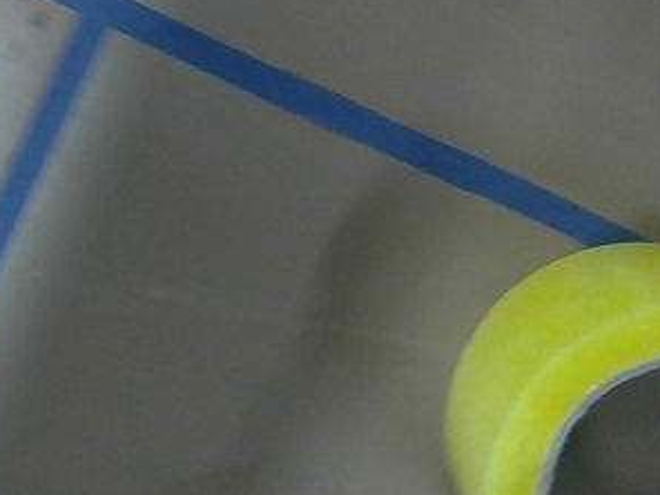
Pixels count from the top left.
the depth at point (x=556, y=420)?
a) 28.2 cm
b) 13.1 cm

a

If I drew a straight line from point (x=556, y=420) to point (x=596, y=266), how long would it be?
a) 10.4 cm
b) 5.4 cm
c) 20.0 cm

b

Report the depth value at point (x=551, y=351).
a) 28.7 cm
b) 52.3 cm

a

Compute the norm of the vector from point (x=551, y=351) to point (x=489, y=212).
a) 3.5 cm
b) 5.1 cm
c) 7.3 cm

b

So how far is point (x=442, y=212) from point (x=117, y=406)?
a) 23.1 cm
b) 11.9 cm
c) 44.8 cm

b

Distance of point (x=117, y=406) from the lens?
a) 20.9 cm
b) 13.4 cm
c) 8.6 cm
d) 32.7 cm

d

In this picture, how far from the camera is point (x=489, y=212)?
a) 56.1 cm
b) 31.8 cm

b

